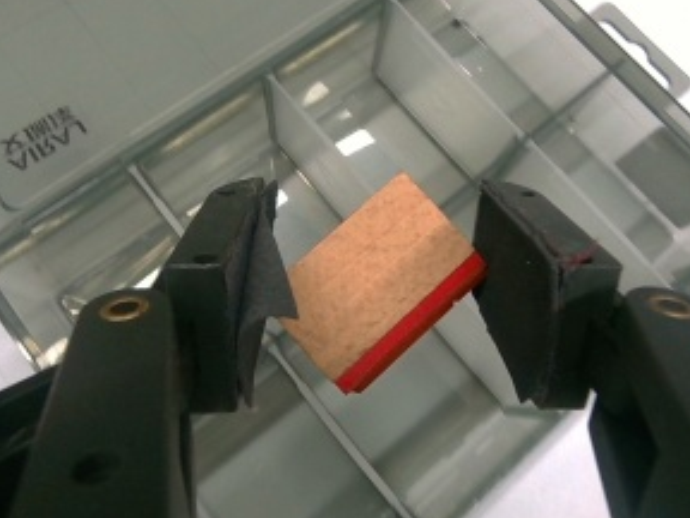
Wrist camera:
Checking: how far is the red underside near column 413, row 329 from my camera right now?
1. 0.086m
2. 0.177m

1

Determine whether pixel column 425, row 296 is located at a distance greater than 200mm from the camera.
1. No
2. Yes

1

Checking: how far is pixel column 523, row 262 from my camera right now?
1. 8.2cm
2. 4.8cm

1

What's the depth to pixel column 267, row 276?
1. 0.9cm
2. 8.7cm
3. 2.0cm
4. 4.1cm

2

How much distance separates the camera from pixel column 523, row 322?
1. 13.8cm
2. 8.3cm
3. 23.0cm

2

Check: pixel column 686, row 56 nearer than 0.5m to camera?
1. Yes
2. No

1

